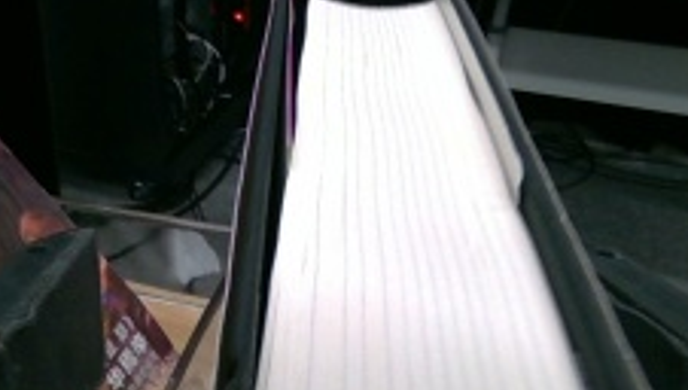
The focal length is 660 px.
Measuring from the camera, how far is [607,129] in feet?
6.638

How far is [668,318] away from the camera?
0.081 metres

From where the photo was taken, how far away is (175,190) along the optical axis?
1589 mm

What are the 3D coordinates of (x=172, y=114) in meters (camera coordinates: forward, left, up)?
(1.528, 0.403, 0.188)

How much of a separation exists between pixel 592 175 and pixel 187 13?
1145 mm

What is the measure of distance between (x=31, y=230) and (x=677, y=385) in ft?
0.633

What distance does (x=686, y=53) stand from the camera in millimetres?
1596

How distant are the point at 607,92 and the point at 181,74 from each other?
39.92 inches

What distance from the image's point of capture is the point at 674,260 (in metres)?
1.586

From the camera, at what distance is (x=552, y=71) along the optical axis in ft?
5.476

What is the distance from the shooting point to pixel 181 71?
162.8 centimetres

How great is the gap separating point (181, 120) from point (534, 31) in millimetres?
853

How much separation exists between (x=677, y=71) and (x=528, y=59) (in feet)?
1.043

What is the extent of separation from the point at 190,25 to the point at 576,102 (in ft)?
3.641

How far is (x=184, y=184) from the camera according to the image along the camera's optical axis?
162.0 centimetres

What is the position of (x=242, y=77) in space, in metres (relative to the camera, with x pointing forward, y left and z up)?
(1.875, 0.291, 0.328)

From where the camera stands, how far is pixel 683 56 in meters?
1.600

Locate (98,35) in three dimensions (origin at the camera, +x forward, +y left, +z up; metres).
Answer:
(1.328, 0.501, 0.327)
